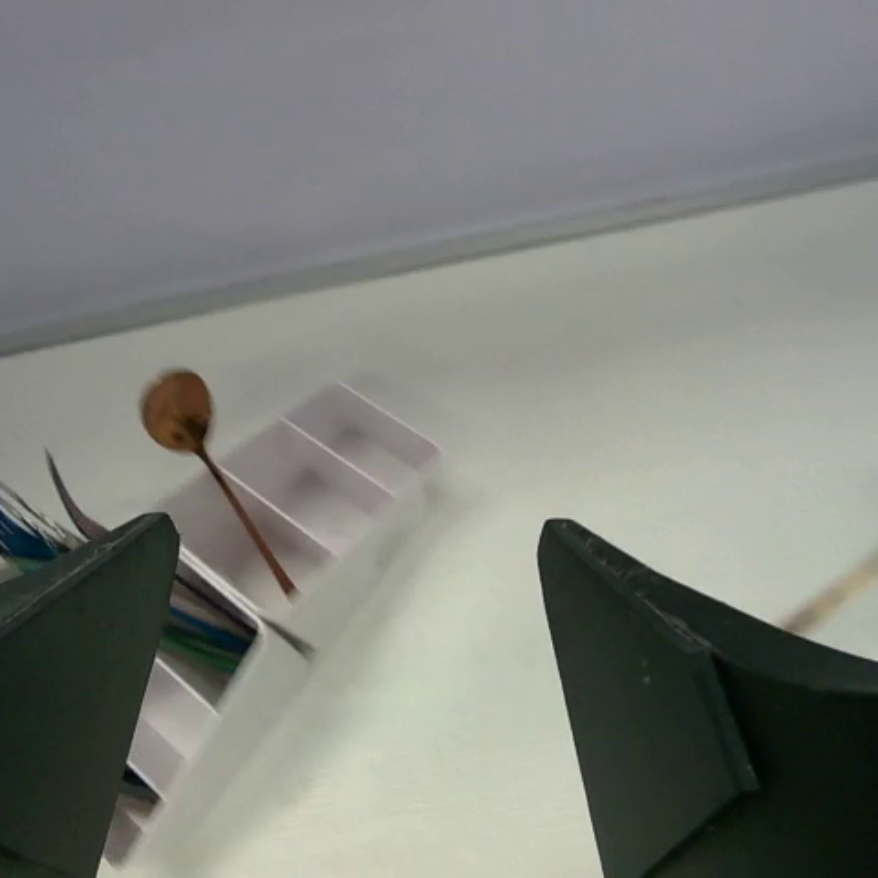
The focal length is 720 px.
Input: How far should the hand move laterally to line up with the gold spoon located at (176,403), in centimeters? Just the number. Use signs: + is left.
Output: 9.6
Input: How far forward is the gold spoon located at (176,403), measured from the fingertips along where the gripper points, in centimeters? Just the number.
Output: 15.7
